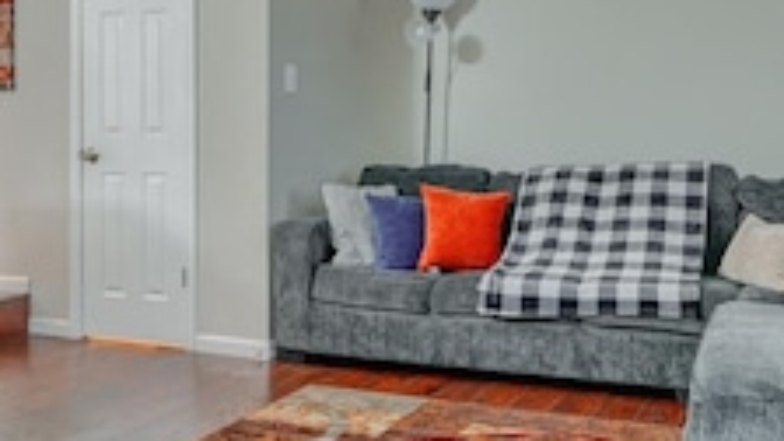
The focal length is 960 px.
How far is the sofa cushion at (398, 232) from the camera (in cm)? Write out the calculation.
Endpoints: (395, 193), (395, 270)
True size: about 34.6 cm
Size in the image = 270 - 193 = 77 px
Depth = focal length * true size / size in the image = 960 * 34.6 / 77 = 431.4 cm
